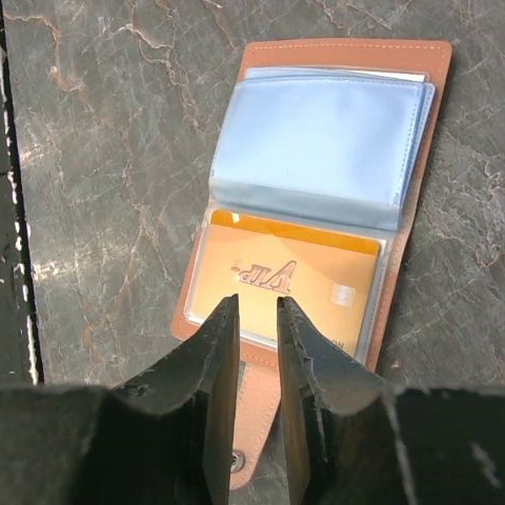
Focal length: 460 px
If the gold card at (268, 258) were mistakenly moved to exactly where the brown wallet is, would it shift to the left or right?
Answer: right
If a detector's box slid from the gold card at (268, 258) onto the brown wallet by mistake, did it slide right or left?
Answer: right
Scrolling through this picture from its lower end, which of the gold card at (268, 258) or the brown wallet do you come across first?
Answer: the gold card
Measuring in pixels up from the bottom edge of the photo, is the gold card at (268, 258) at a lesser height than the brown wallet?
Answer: yes
